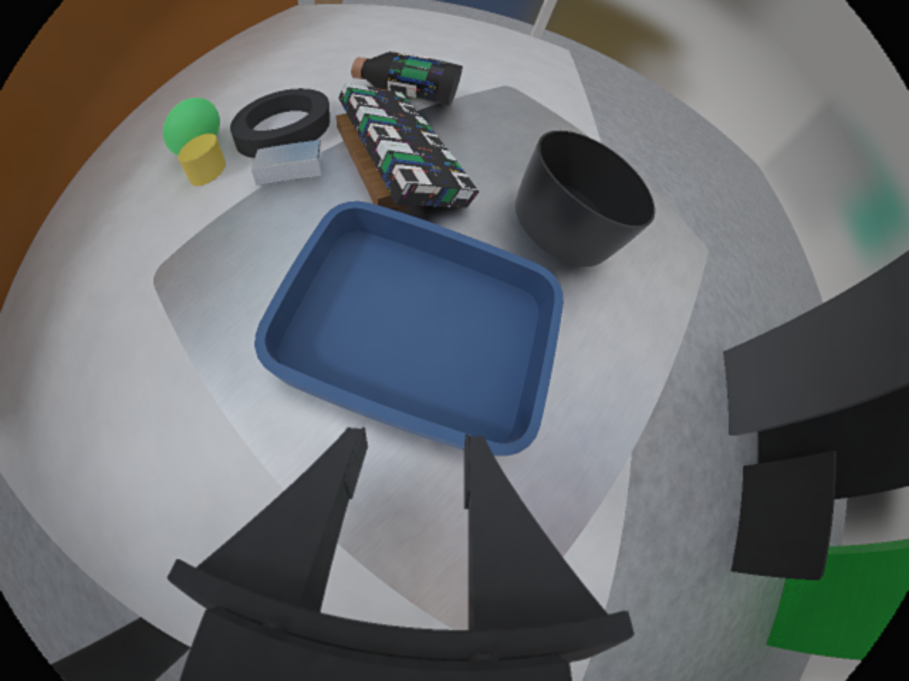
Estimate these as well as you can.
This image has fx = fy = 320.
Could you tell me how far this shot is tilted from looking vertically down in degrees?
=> 23°
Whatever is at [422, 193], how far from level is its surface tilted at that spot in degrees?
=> 90°
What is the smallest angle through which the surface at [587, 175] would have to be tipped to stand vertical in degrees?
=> 5°
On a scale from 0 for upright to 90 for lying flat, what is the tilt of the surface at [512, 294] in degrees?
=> 89°
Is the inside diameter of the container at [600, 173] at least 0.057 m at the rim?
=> yes
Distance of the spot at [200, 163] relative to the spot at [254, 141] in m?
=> 0.056 m
